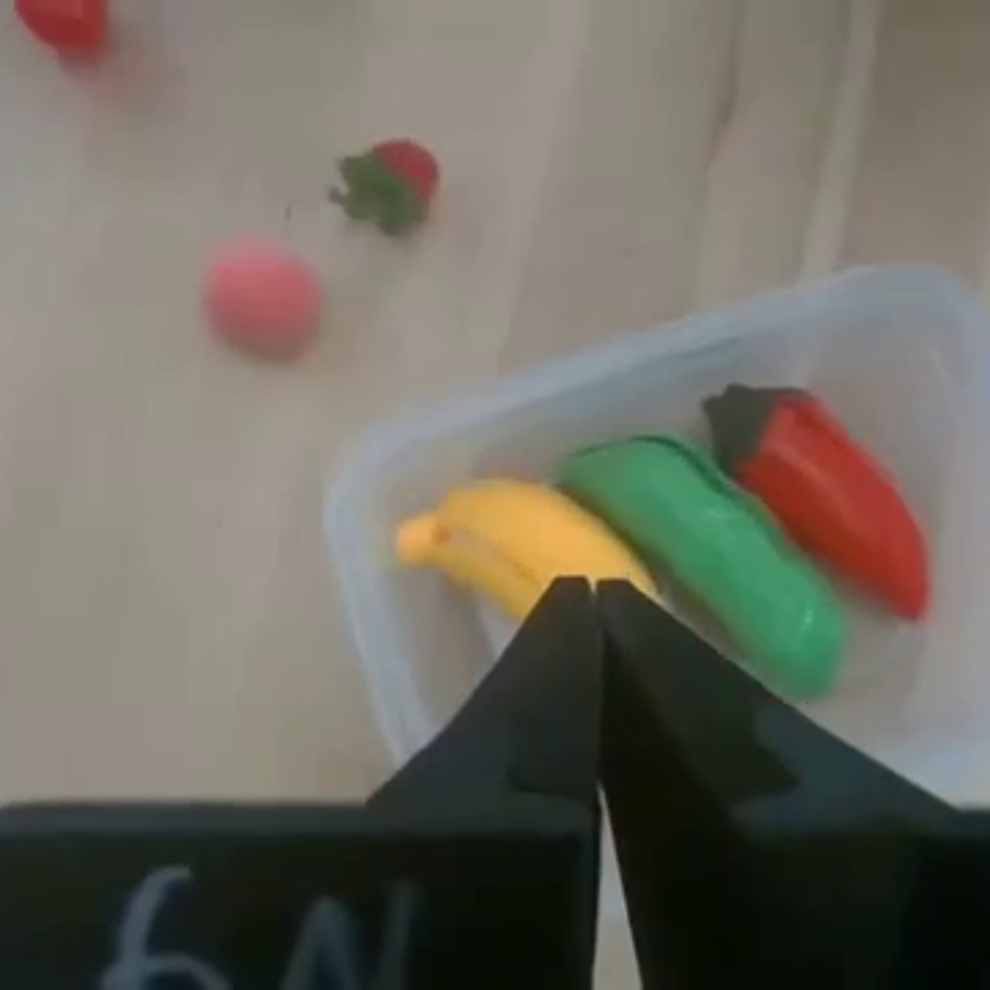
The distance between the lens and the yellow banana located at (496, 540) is 0.225 metres.
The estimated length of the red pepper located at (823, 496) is 0.081 metres.
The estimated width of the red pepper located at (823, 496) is 0.030 metres.
